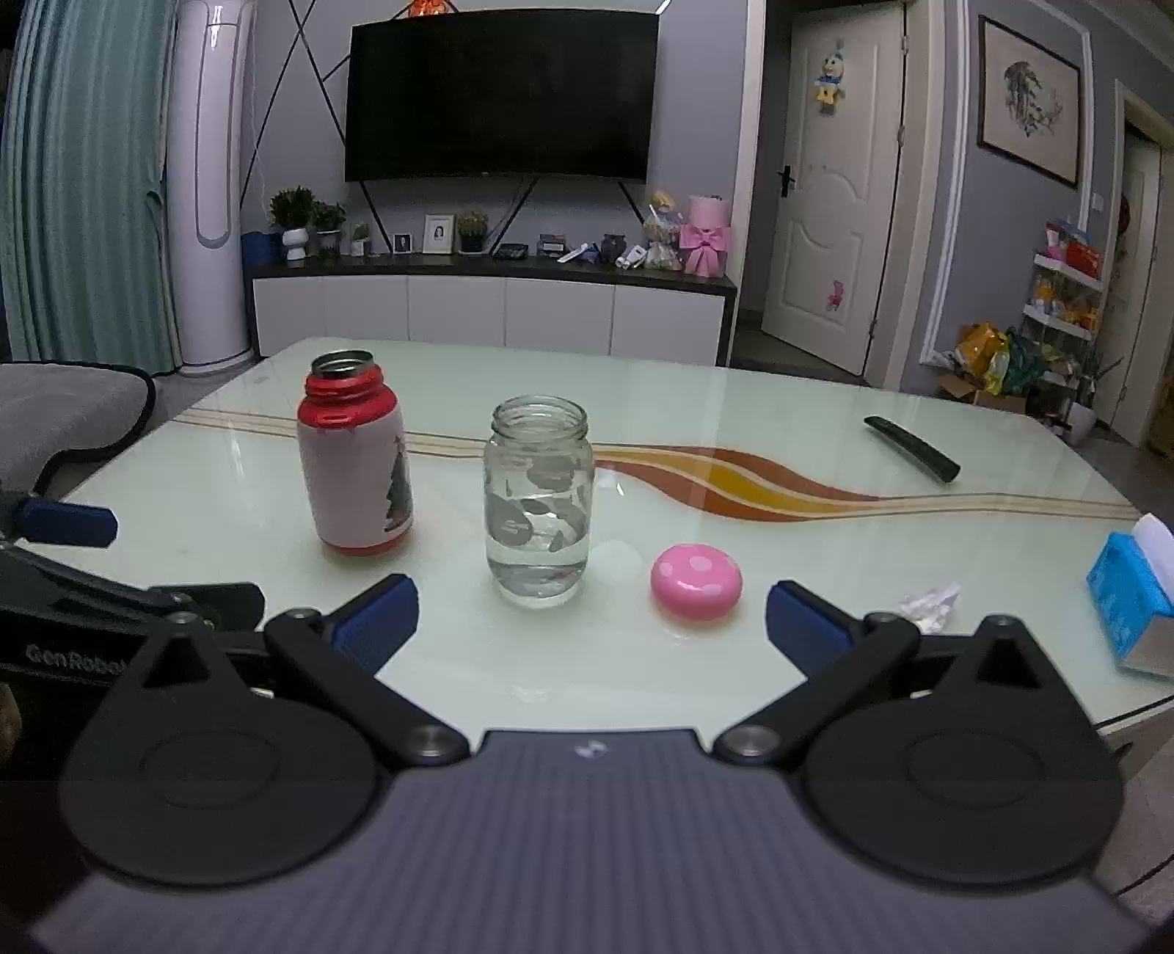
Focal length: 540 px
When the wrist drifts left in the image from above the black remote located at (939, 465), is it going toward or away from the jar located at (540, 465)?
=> Toward.
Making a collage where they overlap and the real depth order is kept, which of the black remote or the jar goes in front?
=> The jar.
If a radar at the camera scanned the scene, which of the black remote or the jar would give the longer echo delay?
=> The black remote.
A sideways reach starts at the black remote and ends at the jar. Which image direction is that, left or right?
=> Left.
